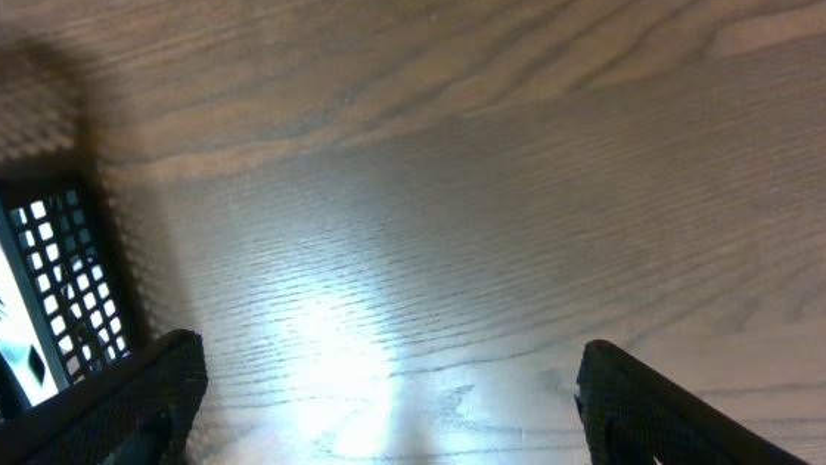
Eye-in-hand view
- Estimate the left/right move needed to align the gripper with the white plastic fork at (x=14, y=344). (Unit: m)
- left: 0.257 m
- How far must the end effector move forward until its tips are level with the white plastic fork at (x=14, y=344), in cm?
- 17.9 cm
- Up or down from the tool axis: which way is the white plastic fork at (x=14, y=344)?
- down
